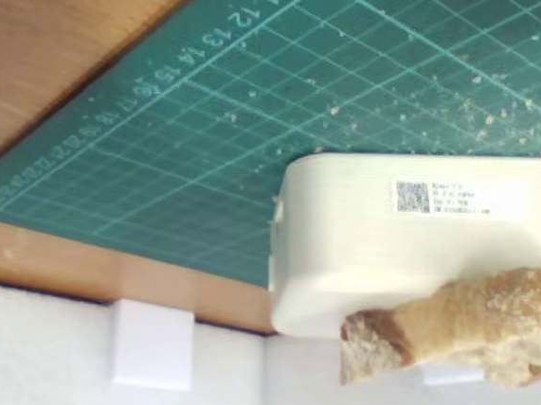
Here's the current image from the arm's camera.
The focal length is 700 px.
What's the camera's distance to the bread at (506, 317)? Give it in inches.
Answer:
10.6 inches
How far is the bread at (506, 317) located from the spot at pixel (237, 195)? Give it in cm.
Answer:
14.7 centimetres
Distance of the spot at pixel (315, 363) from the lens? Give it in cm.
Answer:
63.4 centimetres
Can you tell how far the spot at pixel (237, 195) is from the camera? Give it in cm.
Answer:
36.3 centimetres
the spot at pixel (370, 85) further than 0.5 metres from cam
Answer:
No
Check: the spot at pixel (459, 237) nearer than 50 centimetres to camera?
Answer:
Yes
